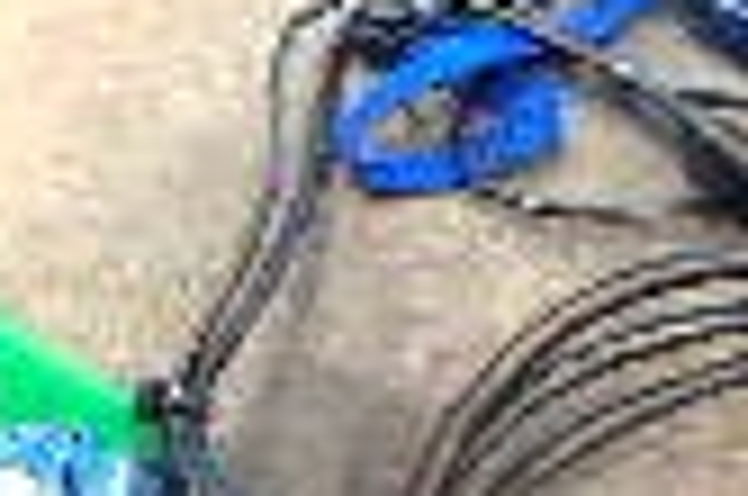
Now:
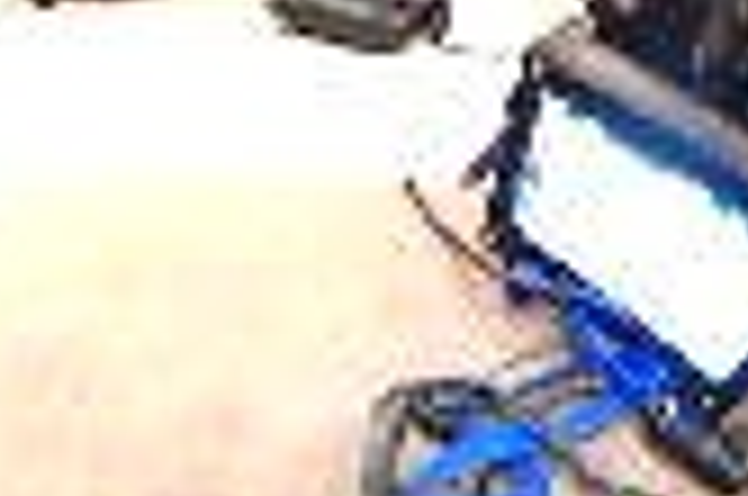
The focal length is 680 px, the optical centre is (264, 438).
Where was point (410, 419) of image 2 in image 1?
[348, 52]
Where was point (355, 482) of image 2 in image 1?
[278, 152]
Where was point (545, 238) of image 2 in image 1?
out of view
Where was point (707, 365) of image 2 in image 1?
out of view
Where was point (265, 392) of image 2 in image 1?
[149, 71]
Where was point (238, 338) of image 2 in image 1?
[114, 21]
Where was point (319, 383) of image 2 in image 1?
[228, 48]
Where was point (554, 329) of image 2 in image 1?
out of view
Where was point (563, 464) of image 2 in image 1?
[578, 69]
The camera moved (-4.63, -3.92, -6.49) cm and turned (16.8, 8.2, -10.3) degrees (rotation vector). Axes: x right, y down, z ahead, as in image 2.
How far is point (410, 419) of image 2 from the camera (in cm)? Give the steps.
Match in image 1: (348, 52)
Lens distortion: too large to triangulate
Estimated depth ≈ 25.3 cm
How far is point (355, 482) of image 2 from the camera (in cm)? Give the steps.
Match in image 1: (278, 152)
Lens distortion: too large to triangulate
Estimated depth ≈ 24.3 cm
